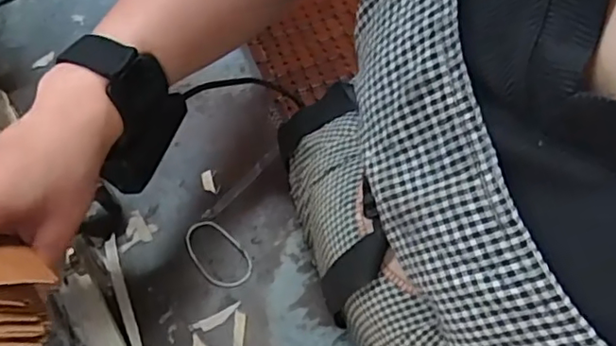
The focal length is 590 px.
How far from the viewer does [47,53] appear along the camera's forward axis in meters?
0.524

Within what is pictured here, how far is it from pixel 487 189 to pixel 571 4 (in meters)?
0.072

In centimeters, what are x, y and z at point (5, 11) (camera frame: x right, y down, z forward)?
(-27.8, -14.8, 53.8)

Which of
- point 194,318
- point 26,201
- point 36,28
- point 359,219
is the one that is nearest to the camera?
point 26,201

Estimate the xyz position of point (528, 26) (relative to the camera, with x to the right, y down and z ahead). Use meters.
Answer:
(0.082, -0.054, 0.217)

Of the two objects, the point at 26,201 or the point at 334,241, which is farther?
the point at 334,241

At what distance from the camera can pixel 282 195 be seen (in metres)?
0.476

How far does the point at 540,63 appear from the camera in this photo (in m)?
0.208

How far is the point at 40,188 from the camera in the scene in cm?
29.0

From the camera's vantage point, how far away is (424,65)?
0.235 metres

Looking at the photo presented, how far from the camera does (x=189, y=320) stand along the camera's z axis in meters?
0.440

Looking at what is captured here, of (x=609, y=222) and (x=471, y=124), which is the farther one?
(x=471, y=124)

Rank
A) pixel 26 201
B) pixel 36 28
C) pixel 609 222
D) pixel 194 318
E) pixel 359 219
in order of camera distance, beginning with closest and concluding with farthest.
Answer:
pixel 609 222 → pixel 26 201 → pixel 359 219 → pixel 194 318 → pixel 36 28

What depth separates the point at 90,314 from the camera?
1.346 ft

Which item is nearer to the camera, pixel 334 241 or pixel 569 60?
pixel 569 60

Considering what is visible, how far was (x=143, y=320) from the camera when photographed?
1.445ft

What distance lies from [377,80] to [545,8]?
7.4 centimetres

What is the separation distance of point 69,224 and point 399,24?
0.632 feet

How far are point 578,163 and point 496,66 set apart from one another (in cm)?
4.7

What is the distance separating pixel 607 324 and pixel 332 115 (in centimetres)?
23.2

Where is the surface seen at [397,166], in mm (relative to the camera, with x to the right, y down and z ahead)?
(38, -3, 249)

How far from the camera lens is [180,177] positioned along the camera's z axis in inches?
19.12

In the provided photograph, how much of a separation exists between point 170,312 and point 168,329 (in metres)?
0.013
